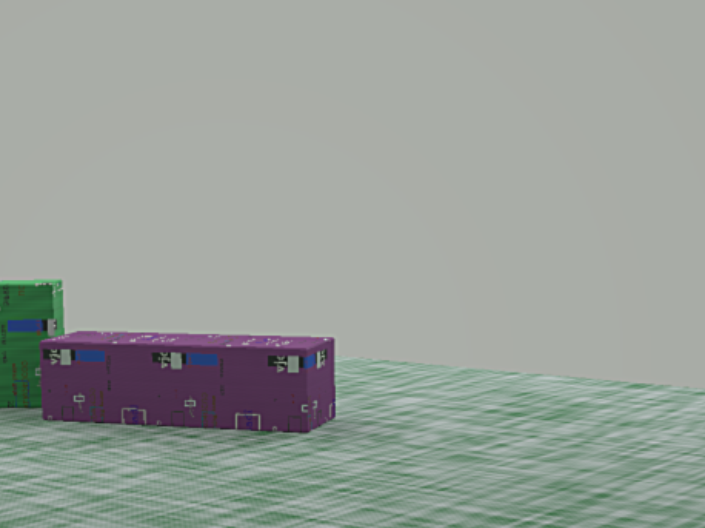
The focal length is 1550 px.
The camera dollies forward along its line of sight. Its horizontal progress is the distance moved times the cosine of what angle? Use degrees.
4
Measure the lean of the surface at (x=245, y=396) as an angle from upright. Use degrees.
0
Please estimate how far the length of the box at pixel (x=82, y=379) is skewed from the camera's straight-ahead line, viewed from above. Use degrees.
73
